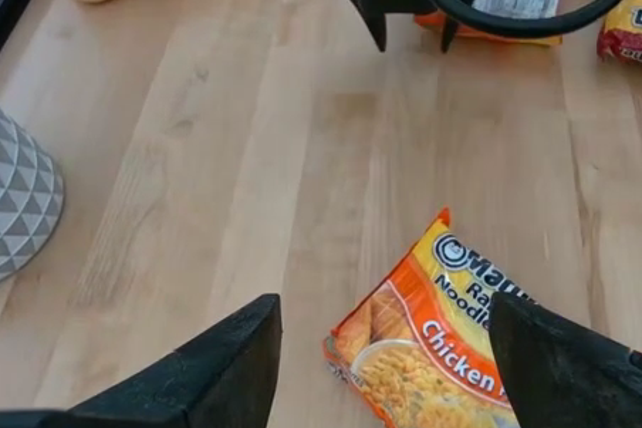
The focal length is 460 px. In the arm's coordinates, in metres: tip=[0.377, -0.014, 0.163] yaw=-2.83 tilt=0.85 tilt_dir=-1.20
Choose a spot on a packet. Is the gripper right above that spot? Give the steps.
Packet: pixel (408, 349)
Spot straight below the gripper: (391, 402)
Gap right in the image: about 0.010 m
Gap up in the image: about 0.026 m
Image right, in the arm's axes = (cos(yaw), sin(yaw)) = (cos(-2.83), sin(-2.83)) = (-0.952, -0.307)
Image up, in the arm's axes = (-sin(yaw), cos(yaw)) = (0.307, -0.952)
Move = gap right * image right + gap up * image up = 0.010 * (-0.952, -0.307) + 0.026 * (0.307, -0.952) = (-0.002, -0.028) m
Target = tip + move = (0.377, -0.014) + (-0.002, -0.028) = (0.375, -0.042) m
Length of the move = sqrt((-0.002)^2 + (-0.028)^2) = 0.028 m
Lined up (within 0.02 m)? 0.028 >= 0.02, so no
